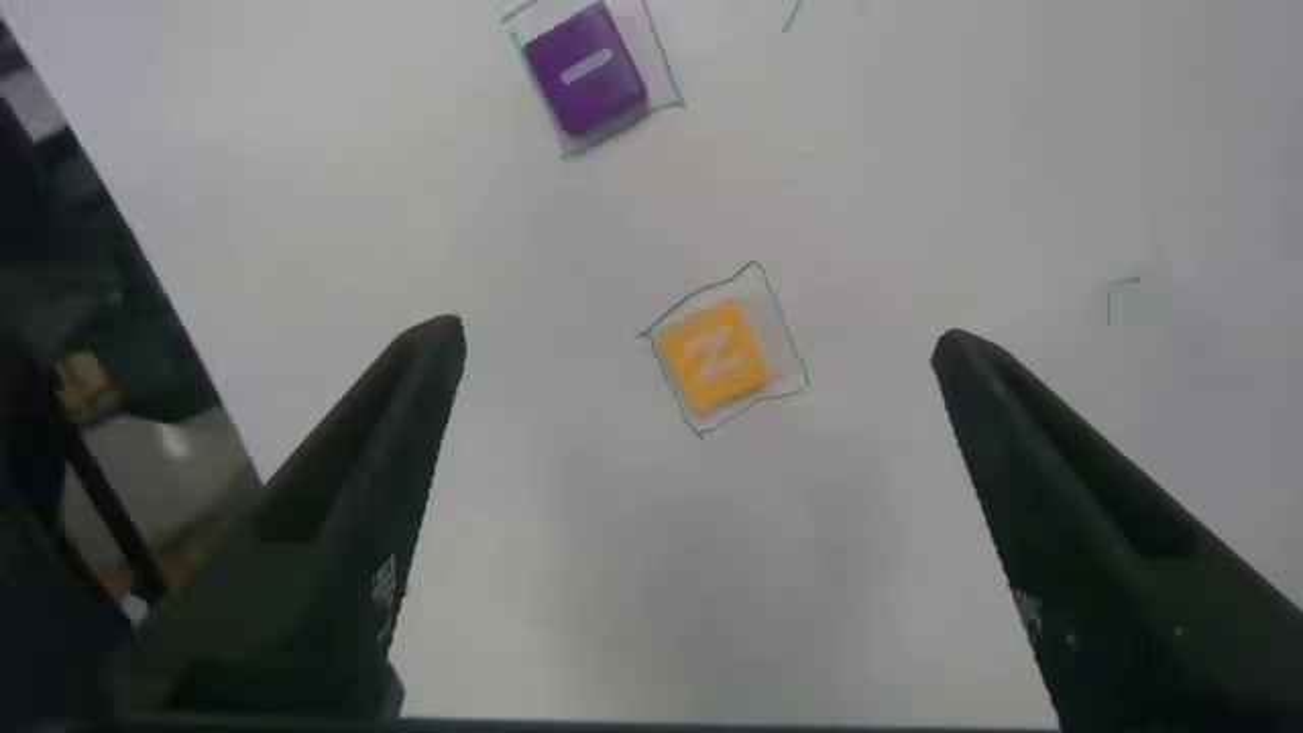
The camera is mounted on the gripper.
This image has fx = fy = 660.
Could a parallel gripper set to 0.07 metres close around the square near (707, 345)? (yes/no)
yes

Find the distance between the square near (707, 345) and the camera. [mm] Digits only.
232

